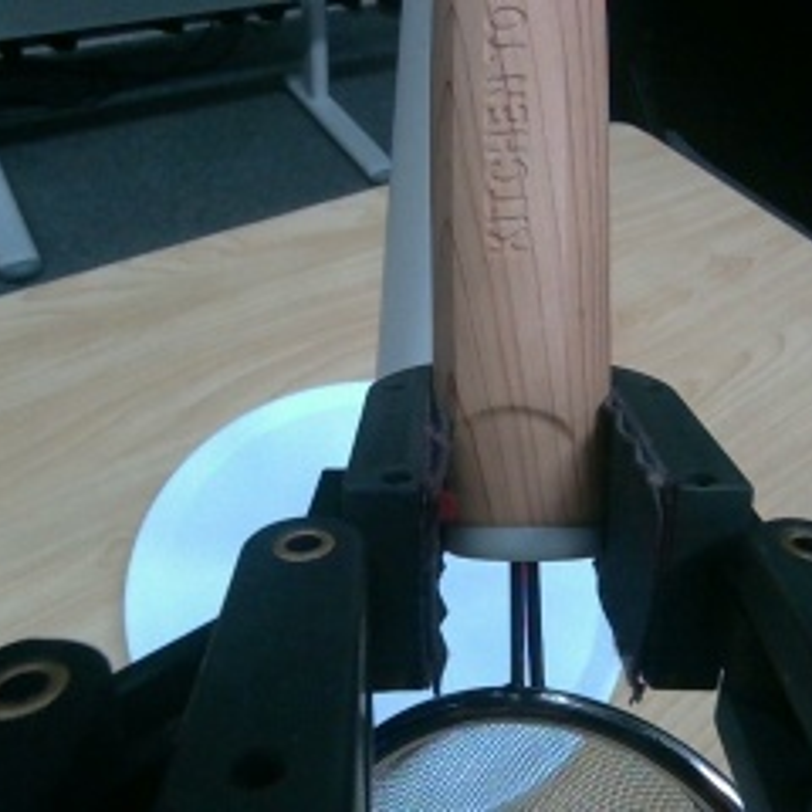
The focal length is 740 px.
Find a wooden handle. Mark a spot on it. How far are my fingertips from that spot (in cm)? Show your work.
Where the fingertips would meet: at (509, 455), depth ≈ 11.4 cm
Wooden handle: at (519, 49), depth ≈ 9.6 cm
Ahead = object depth - fingertip depth = 9.6 - 11.4 = -1.8 cm
Right of the fingertips ≈ 0.0 cm
Down from the fingertips ≈ -5.4 cm
Distance = √(ahead² + right² + down²) = √((-1.8)² + 0.0² + (-5.4)²) = 5.7 cm
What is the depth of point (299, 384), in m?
0.385
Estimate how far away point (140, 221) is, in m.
1.413
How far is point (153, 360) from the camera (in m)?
0.386
